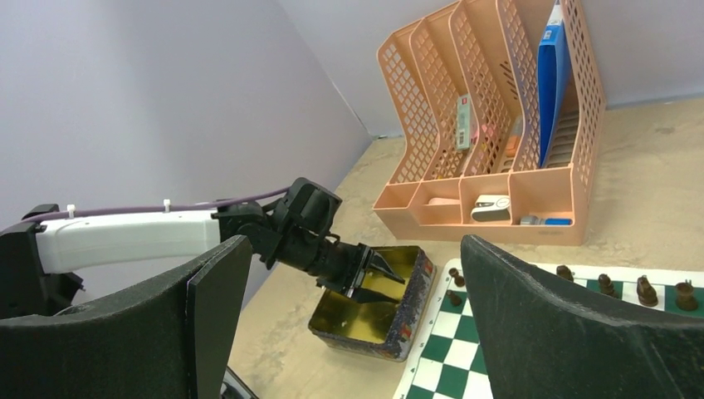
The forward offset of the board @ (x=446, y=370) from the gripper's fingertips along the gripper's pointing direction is 42 mm.
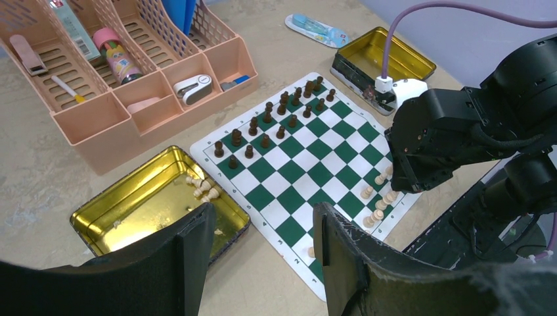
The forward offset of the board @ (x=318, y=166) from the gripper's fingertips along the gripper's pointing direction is 253 mm.
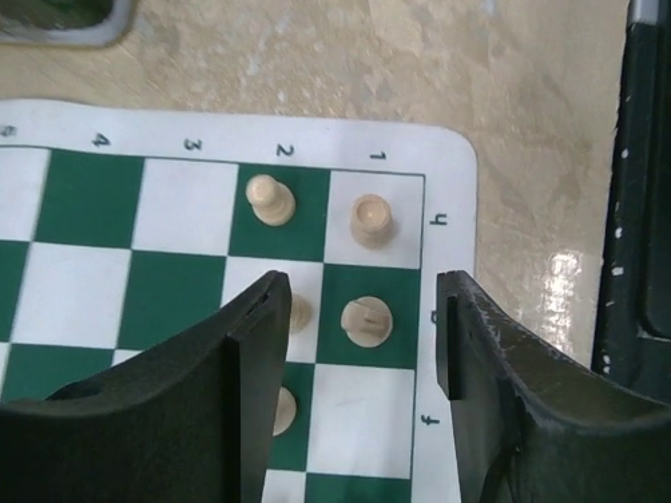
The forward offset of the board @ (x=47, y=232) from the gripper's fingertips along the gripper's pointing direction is 54 mm.
